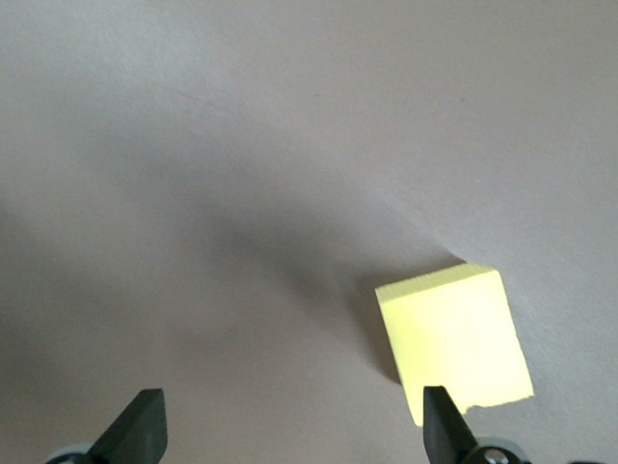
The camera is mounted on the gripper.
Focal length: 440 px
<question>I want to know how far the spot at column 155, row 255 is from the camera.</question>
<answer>Its depth is about 11.4 inches.</answer>
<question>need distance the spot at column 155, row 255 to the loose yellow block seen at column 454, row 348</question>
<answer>About 7.6 inches, straight-line.</answer>
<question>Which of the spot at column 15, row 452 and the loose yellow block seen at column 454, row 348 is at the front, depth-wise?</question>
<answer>The loose yellow block seen at column 454, row 348 is closest.</answer>
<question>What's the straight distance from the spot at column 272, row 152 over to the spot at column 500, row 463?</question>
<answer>Approximately 8.7 inches.</answer>
